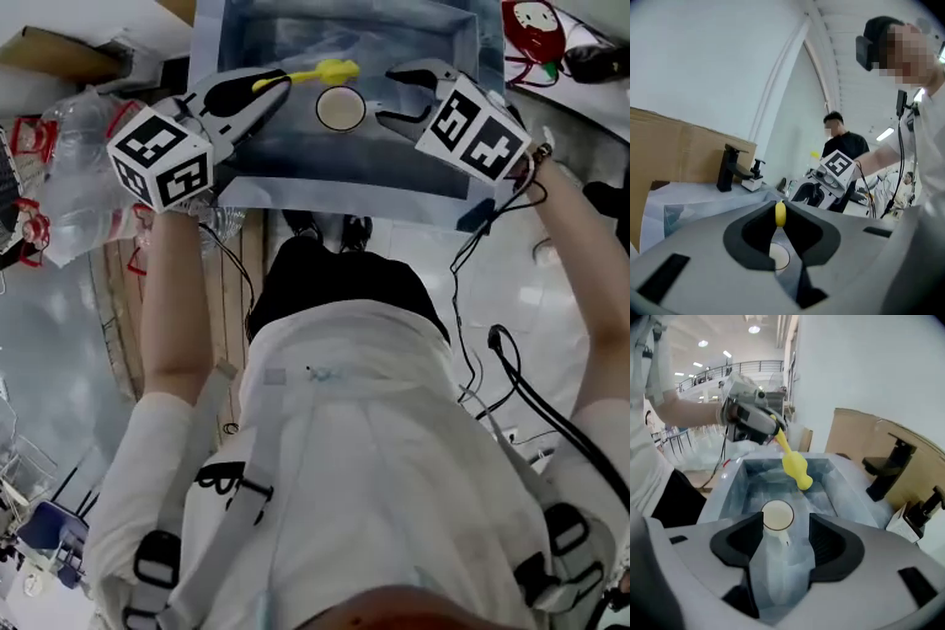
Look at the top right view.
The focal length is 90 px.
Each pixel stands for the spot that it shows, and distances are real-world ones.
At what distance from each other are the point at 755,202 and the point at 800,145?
1.274 m

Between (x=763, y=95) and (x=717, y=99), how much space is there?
0.255 metres

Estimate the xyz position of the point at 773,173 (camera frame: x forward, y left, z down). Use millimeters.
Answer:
(1097, 165, 190)

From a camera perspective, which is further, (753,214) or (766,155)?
(766,155)

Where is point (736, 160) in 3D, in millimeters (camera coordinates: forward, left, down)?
(300, 180, 10)

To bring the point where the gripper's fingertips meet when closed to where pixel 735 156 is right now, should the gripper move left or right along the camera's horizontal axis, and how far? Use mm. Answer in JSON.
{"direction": "left", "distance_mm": 177}

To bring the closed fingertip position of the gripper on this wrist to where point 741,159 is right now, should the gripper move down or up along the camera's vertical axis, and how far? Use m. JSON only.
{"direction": "up", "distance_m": 0.045}

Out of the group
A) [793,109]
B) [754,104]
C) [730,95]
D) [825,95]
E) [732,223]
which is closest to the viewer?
[732,223]

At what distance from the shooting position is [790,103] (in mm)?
988

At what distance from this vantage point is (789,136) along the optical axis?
1.147m

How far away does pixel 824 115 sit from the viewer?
237.5 cm

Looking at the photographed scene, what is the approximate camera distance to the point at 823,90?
1761mm

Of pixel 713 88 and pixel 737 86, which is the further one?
pixel 737 86

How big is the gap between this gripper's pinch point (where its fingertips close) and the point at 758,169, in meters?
0.316

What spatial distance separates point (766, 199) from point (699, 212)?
1.016 feet

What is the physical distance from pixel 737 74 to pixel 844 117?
3.934m

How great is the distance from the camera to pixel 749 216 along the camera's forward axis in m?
0.063

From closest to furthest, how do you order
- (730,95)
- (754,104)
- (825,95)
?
(730,95) → (754,104) → (825,95)

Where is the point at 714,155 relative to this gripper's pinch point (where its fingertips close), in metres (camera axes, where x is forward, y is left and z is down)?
(0.181, 0.273, -0.061)

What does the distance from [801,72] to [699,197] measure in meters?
1.535

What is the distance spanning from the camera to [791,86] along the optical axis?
0.896 metres

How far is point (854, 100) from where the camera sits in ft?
6.974

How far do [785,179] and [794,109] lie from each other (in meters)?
0.976

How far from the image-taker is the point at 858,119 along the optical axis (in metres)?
2.881

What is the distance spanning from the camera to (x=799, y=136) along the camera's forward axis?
54.28 inches

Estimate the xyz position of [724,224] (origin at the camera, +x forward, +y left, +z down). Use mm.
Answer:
(46, 41, 46)

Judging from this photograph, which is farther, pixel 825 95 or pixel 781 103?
pixel 825 95
